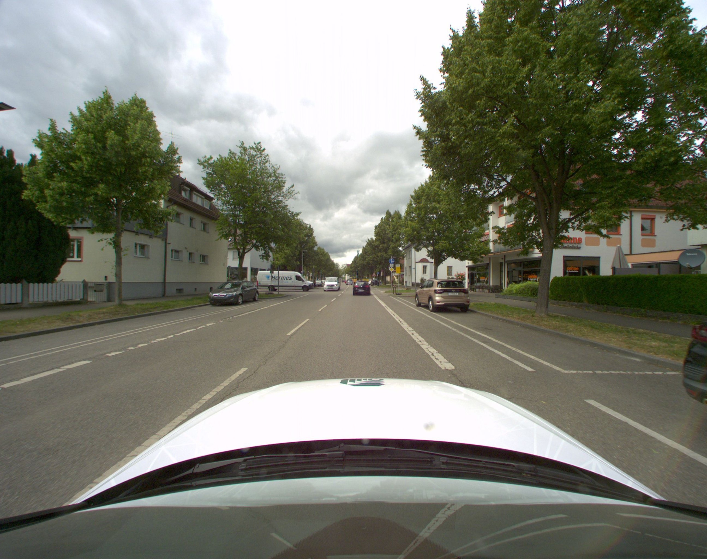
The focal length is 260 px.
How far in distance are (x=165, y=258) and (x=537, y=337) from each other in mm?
22061

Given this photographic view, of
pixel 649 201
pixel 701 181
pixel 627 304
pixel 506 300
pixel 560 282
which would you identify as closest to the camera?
pixel 649 201

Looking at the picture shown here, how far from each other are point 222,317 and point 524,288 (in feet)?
55.7

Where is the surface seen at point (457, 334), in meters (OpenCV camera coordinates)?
(2.69, 1.52, 7.21)

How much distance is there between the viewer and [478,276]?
99.5ft

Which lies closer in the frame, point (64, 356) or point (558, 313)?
point (64, 356)

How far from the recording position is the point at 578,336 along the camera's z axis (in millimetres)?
6867

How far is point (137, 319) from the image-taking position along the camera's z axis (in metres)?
10.5

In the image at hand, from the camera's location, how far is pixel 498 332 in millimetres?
7544

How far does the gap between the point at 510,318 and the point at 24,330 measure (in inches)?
596

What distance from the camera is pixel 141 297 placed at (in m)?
16.9

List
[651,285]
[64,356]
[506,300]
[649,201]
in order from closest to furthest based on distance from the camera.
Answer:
[64,356]
[649,201]
[651,285]
[506,300]

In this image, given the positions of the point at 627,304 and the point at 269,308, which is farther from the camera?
the point at 269,308

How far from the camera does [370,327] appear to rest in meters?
8.45

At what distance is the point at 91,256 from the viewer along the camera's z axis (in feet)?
49.2

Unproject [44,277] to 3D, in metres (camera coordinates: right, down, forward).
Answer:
(-14.04, -0.01, 11.83)

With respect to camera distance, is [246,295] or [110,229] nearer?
[110,229]

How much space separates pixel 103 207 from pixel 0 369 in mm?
8402

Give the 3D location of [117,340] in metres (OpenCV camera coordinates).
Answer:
(-6.23, 1.59, 6.84)

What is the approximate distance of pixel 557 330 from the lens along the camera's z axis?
7.65 metres

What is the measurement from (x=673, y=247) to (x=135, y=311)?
3542 centimetres

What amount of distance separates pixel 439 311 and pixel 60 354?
1217 cm

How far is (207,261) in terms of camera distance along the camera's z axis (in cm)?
2419
